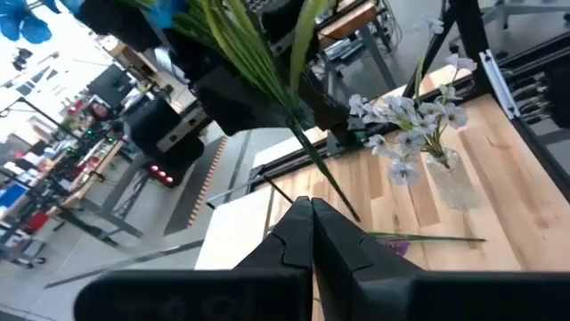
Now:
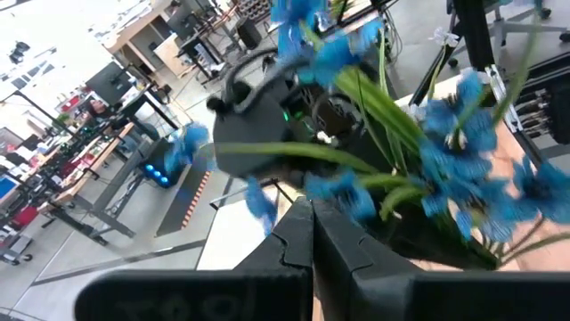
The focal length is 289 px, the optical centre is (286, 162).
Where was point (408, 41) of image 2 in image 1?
[408, 29]
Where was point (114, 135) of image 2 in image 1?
[117, 138]
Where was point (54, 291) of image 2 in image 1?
[68, 292]
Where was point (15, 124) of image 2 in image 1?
[22, 130]
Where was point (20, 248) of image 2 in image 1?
[34, 251]
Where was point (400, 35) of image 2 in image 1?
[399, 23]
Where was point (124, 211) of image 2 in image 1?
[131, 212]
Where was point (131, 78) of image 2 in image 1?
[132, 80]
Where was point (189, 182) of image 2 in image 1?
[193, 180]
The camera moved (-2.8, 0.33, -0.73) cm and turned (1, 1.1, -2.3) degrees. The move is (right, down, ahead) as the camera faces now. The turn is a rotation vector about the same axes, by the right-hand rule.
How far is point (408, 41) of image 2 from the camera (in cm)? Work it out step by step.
Match in image 1: (408, 29)
Lens distortion: small
Corrected for the turn = (408, 29) rotated by (-1, -1.1, 2.3) degrees = (406, 41)
Parallax in x = 406 − 408 = -2 px, too small to triangulate
Estimated depth ≈ 289.6 cm
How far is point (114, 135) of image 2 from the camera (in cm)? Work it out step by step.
Match in image 1: (117, 138)
Lens distortion: small
Corrected for the turn = (117, 138) rotated by (-1, -1.1, 2.3) degrees = (111, 136)
Parallax in x = 111 − 114 = -3 px, too small to triangulate
Estimated depth ≈ 344.5 cm
